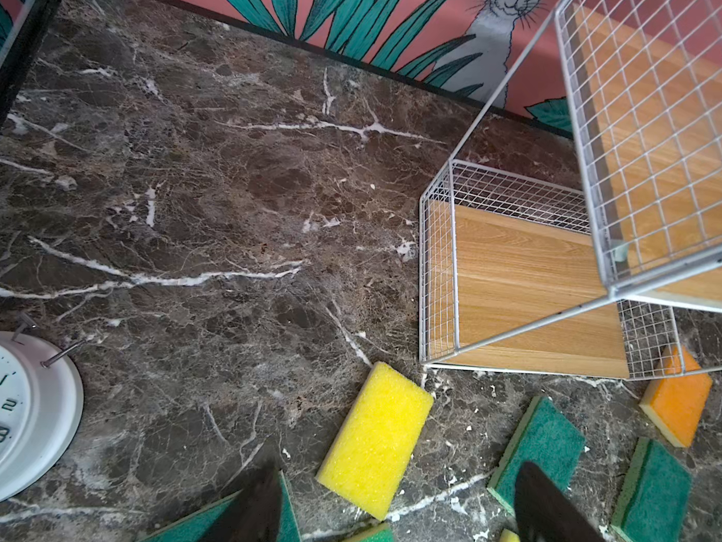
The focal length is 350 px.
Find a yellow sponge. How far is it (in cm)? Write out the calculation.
Location: (362, 470)
Endpoints: (344, 422), (410, 455)
Size in the image = sqrt((410 - 344)^2 + (455 - 422)^2) = 74 px
Physical size ≈ 7.1 cm
Distance = focal length * physical size / size in the image = 350 * 7.1 / 74 = 33.6 cm
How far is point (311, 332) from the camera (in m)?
0.36
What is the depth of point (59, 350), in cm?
28.3
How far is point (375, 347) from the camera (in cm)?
37.6
